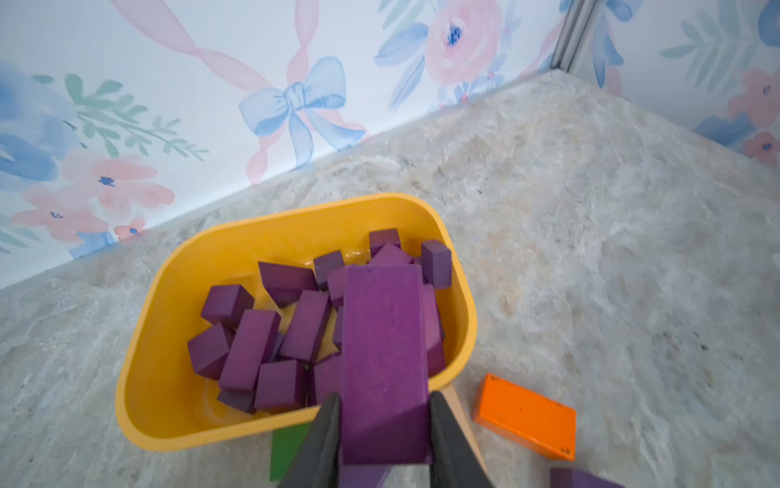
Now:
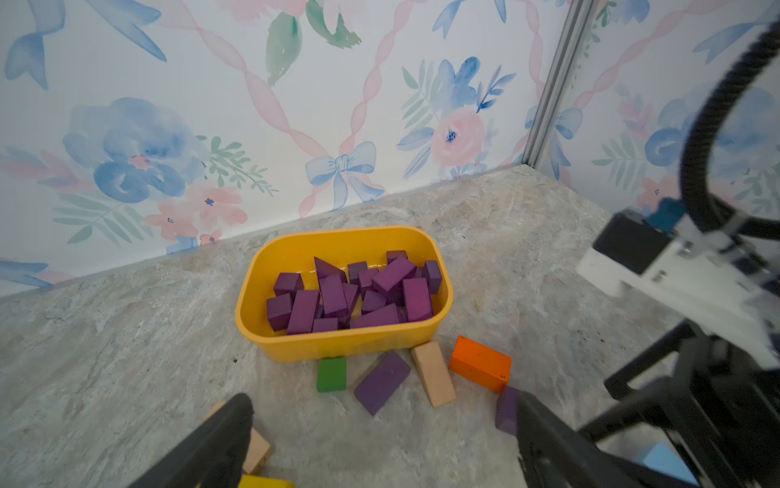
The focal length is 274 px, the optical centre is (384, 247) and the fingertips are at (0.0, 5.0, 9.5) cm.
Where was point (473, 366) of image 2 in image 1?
[514, 432]
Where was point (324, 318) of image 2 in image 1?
[277, 362]
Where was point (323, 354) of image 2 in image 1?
[278, 428]
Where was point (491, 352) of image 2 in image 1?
[541, 404]
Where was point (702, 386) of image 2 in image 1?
out of view
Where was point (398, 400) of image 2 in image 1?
[397, 483]
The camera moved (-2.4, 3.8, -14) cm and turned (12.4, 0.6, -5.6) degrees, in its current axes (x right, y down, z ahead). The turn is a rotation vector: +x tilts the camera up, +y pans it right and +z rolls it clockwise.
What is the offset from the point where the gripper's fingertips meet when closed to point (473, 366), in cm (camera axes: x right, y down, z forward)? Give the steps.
Same point in image 1: (514, 432)
Lens distortion: small
Corrected for the turn = (514, 432) rotated by (-12.4, -0.6, 5.6) degrees = (511, 549)
Parallax in y = 549 - 366 = 183 px
Pixels from centre = 549 - 247 = 302 px
Depth = (focal length * move down - pixels from centre * move ahead) / parallax = (274 * 3.8 - 302 * (-14)) / 183 = (1041.2 - (-4228)) / 183 = 5269.2 / 183 = 28.8 cm
Right of the camera ≈ 9.4 cm
Down from the camera ≈ 11.7 cm
From the fingertips = (right, down, depth) - fingertips = (9.4, 11.7, 28.8) - (0.0, 5.0, 9.5) = (9.4, 6.7, 19.3) cm
If I closed now, would that point be between the fingertips? no
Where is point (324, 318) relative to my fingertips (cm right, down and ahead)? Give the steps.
Same point in image 1: (277, 362)
Lens distortion: small
Corrected for the turn = (277, 362) rotated by (-12.4, -0.6, 5.6) degrees = (245, 427)
Parallax in y = 427 - 318 = 109 px
Pixels from centre = 427 - 247 = 180 px
Depth = (focal length * move down - pixels from centre * move ahead) / parallax = (274 * 3.8 - 180 * (-14)) / 109 = (1041.2 - (-2520)) / 109 = 3561.2 / 109 = 32.7 cm
Right of the camera ≈ -7.2 cm
Down from the camera ≈ 8.0 cm
From the fingertips = (right, down, depth) - fingertips = (-7.2, 8.0, 32.7) - (0.0, 5.0, 9.5) = (-7.2, 3.0, 23.2) cm
If I closed now, would that point be between the fingertips? no
